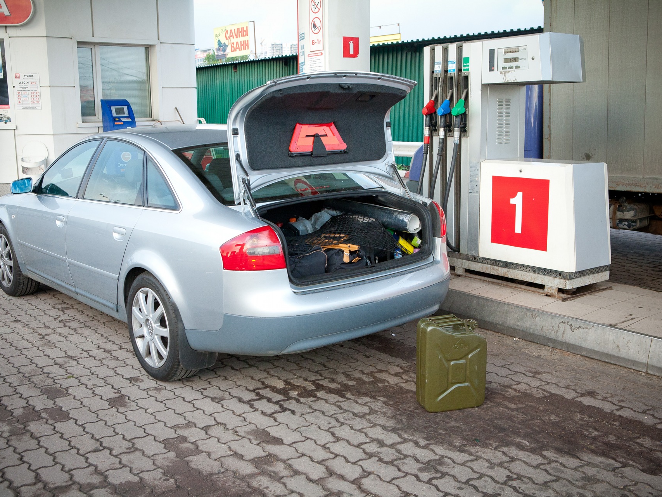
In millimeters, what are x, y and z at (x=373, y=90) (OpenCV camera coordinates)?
(285, -1067, 4487)

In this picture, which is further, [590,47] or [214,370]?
[590,47]

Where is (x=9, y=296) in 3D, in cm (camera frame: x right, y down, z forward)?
(-317, 47, 648)

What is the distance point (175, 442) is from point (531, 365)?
2.56 m

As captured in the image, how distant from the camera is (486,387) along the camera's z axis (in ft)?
14.2

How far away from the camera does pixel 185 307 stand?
13.1ft

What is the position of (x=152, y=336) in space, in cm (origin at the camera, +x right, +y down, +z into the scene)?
(-117, 57, 433)

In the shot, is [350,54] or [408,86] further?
[350,54]

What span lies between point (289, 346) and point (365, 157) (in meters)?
1.64

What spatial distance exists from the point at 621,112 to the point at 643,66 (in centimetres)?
47

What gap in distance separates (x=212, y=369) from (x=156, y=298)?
0.70m

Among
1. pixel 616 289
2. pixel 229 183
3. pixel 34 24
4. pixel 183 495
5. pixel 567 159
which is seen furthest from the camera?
pixel 34 24

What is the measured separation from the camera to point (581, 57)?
5918mm

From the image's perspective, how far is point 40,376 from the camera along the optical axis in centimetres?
444

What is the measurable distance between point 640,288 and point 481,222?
1.56 m

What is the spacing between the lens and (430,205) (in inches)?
188

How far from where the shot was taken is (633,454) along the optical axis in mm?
3466

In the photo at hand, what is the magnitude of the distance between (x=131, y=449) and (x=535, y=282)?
3780 mm

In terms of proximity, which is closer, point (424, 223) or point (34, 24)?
point (424, 223)

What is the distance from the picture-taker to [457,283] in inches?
243

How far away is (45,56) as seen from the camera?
453 inches

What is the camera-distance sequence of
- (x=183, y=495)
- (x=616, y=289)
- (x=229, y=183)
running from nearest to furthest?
(x=183, y=495) → (x=229, y=183) → (x=616, y=289)

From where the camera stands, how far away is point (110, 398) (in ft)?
13.5
